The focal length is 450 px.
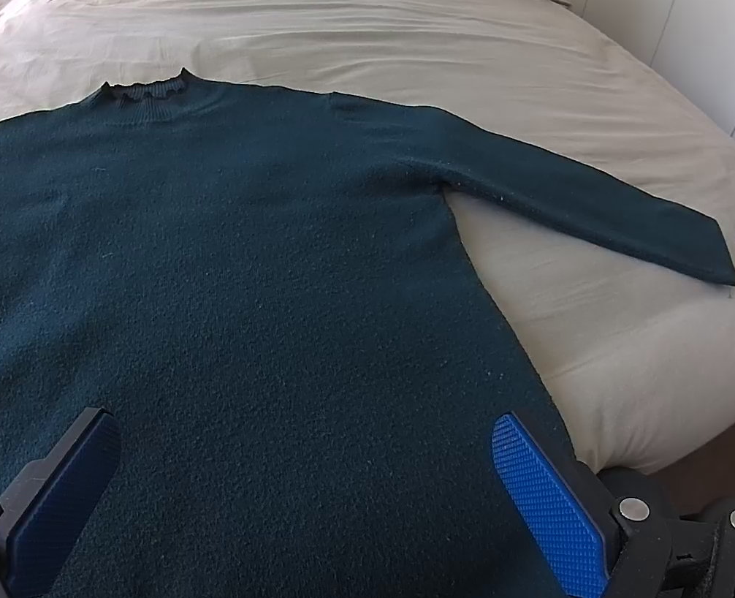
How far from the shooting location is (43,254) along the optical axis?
24.0 centimetres

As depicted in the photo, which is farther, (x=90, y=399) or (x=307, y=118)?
(x=307, y=118)

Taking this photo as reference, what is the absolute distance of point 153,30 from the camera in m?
0.547

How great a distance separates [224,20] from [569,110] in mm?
536

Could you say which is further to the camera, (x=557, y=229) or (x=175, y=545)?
(x=557, y=229)

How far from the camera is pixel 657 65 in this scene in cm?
153.6

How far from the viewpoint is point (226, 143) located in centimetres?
35.0

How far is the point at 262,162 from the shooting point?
1.111 ft

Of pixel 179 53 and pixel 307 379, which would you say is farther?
pixel 179 53

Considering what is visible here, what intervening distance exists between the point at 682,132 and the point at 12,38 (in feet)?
3.974

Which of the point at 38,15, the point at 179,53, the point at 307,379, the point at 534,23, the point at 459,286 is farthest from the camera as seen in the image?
the point at 534,23

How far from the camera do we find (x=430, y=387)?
0.241 metres

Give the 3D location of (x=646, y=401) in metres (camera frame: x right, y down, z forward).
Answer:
(0.197, 0.072, 0.268)

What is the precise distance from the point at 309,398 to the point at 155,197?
0.182 m

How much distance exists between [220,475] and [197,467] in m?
0.011

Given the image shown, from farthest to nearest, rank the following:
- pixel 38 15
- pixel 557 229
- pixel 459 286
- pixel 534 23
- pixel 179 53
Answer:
pixel 534 23
pixel 38 15
pixel 179 53
pixel 557 229
pixel 459 286

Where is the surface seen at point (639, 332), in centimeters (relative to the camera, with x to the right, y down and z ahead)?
(21.5, 2.8, 31.0)

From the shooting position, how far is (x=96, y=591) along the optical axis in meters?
0.141

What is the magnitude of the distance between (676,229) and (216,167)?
0.448m

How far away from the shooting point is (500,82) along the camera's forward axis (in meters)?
0.566

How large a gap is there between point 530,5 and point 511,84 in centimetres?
71.6

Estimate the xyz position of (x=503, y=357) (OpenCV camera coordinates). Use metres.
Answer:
(0.081, 0.035, 0.260)

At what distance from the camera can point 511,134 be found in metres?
0.470
